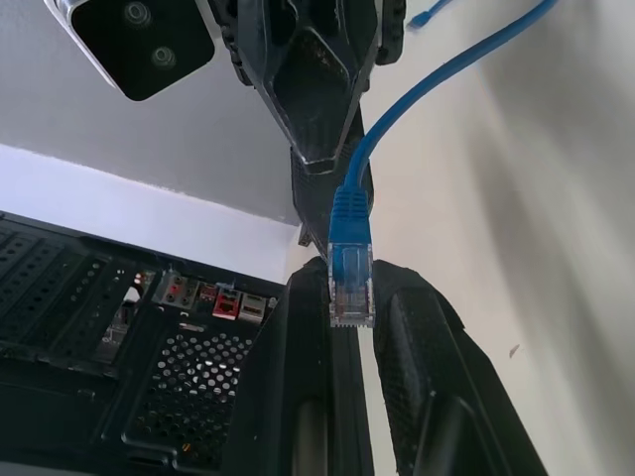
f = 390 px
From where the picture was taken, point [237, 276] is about 14 in away.
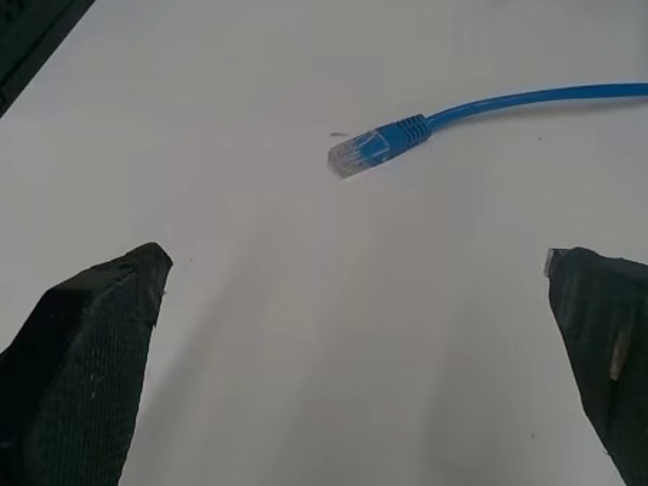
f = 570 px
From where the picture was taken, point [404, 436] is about 6 in away.
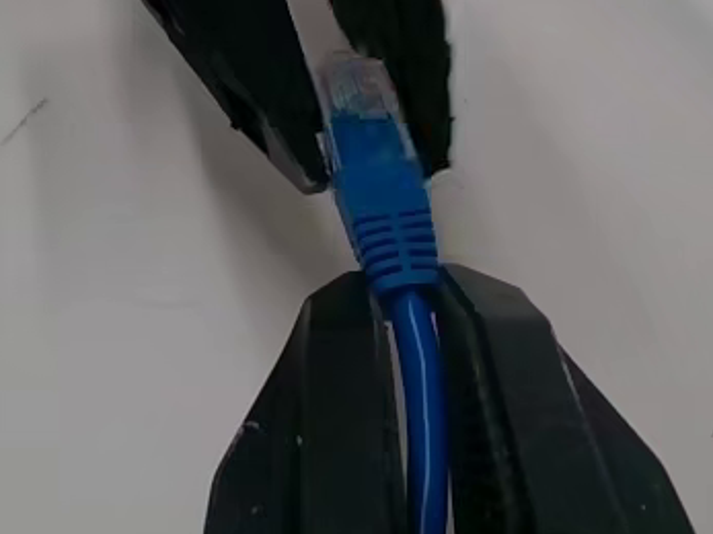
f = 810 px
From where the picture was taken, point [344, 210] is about 4 in away.
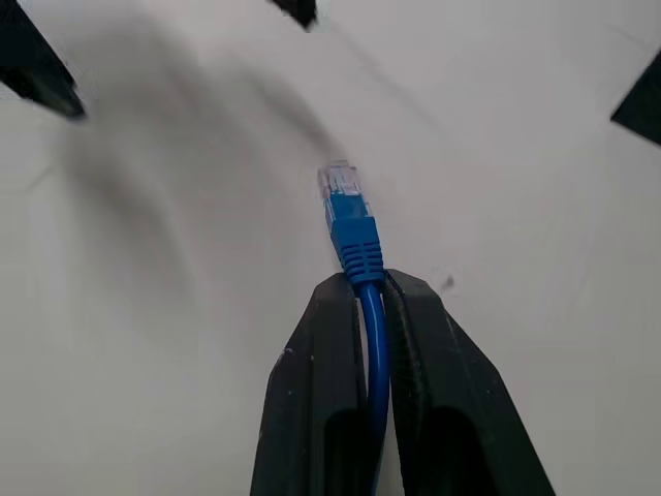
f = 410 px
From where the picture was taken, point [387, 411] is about 3 in away.
